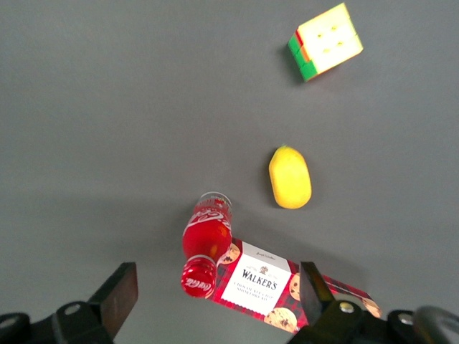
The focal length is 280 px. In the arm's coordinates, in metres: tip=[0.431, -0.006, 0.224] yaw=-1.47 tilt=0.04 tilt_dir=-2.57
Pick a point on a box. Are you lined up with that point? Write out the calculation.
Box: pixel (256, 286)
Where the gripper would land: (223, 182)
Error right in the picture ≈ 0.042 m
Error up in the picture ≈ -0.139 m
Picture right, in the arm's axes = (cos(yaw), sin(yaw)) = (cos(-1.47), sin(-1.47)) = (0.101, -0.995)
Picture up, in the arm's axes = (-sin(yaw), cos(yaw)) = (0.995, 0.101)
Move = error right × picture right + error up × picture up = 0.042 × (0.101, -0.995) + (-0.139) × (0.995, 0.101) = (-0.134, -0.056) m
Target = tip + move = (0.431, -0.006) + (-0.134, -0.056) = (0.297, -0.062) m
Length of the move = √((-0.134)² + (-0.056)²) = 0.145 m
Lined up (within 0.02 m)? 0.145 ≥ 0.02, so no
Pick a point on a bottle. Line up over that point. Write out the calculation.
Bottle: pixel (206, 244)
Where the gripper would land: (223, 182)
Error right in the picture ≈ -0.014 m
Error up in the picture ≈ -0.031 m
Picture right, in the arm's axes = (cos(yaw), sin(yaw)) = (cos(-1.47), sin(-1.47)) = (0.101, -0.995)
Picture up, in the arm's axes = (-sin(yaw), cos(yaw)) = (0.995, 0.101)
Move = error right × picture right + error up × picture up = -0.014 × (0.101, -0.995) + (-0.031) × (0.995, 0.101) = (-0.032, 0.011) m
Target = tip + move = (0.431, -0.006) + (-0.032, 0.011) = (0.399, 0.005) m
Length of the move = √((-0.032)² + 0.011²) = 0.034 m
Already lined up (within 0.02 m)? 0.034 ≥ 0.02, so no
